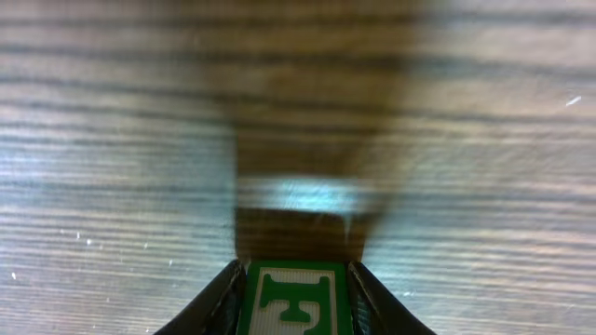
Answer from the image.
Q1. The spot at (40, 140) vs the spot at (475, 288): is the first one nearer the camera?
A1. yes

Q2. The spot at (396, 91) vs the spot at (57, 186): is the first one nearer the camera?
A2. yes

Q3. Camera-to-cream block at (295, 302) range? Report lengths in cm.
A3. roughly 8.2 centimetres

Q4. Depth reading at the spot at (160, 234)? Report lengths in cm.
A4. roughly 9.3 centimetres

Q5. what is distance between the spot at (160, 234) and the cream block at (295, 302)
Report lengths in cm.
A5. roughly 4.6 centimetres

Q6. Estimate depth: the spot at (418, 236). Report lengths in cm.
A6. roughly 8.6 centimetres

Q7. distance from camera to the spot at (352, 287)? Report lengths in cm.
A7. roughly 8.3 centimetres

